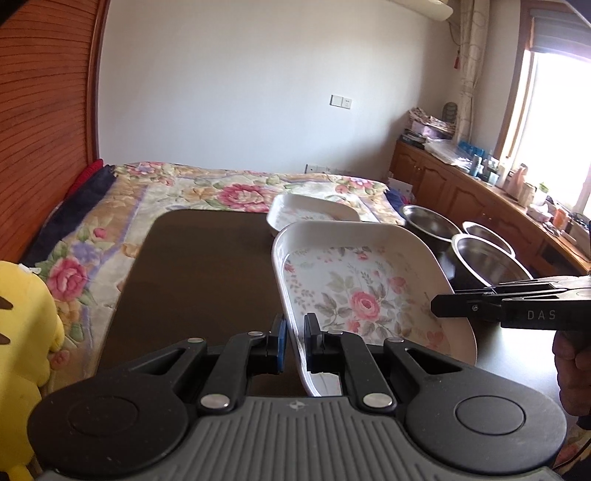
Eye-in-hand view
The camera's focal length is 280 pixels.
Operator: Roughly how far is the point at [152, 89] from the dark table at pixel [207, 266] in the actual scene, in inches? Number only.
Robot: 75.1
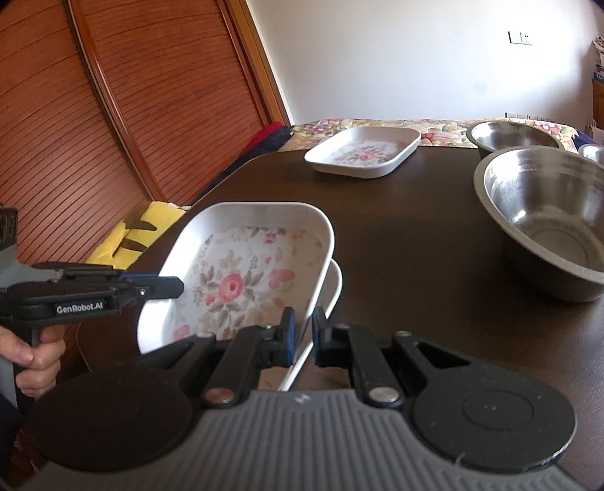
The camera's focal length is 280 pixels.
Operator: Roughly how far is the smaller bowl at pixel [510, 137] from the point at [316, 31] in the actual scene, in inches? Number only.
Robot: 78.2
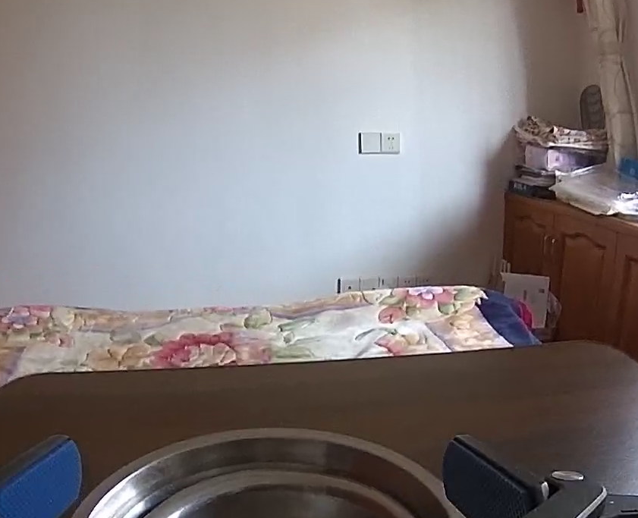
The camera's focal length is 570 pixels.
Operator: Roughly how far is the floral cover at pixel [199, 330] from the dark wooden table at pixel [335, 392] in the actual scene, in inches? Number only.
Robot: 36.0
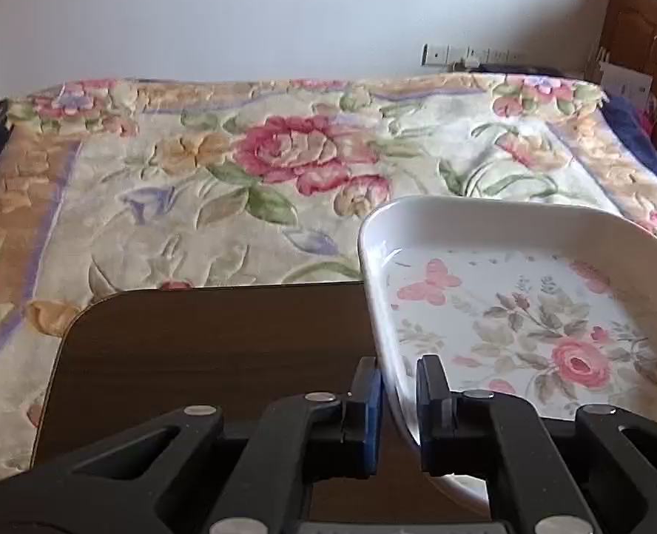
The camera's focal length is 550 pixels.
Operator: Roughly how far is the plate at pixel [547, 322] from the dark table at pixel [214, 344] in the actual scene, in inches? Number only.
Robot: 7.5
